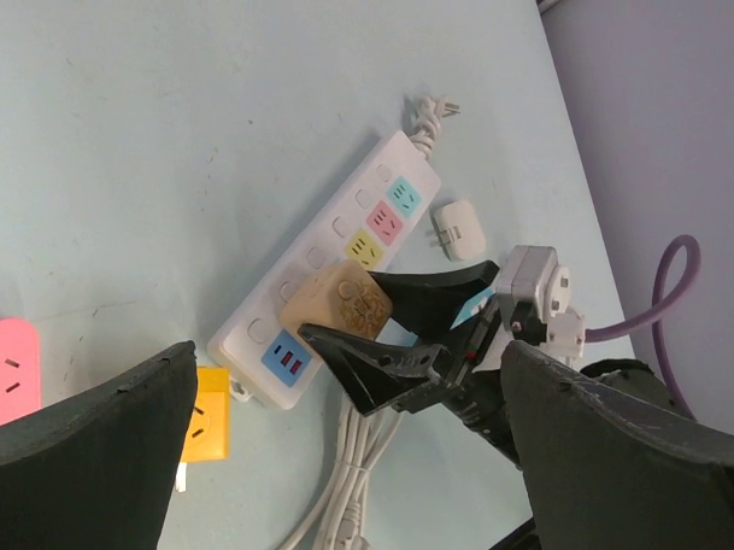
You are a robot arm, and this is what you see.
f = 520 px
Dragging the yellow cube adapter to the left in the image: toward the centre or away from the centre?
away from the centre
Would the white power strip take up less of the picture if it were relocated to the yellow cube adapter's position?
no
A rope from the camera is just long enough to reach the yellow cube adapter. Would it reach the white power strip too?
no
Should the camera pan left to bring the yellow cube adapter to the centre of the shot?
yes
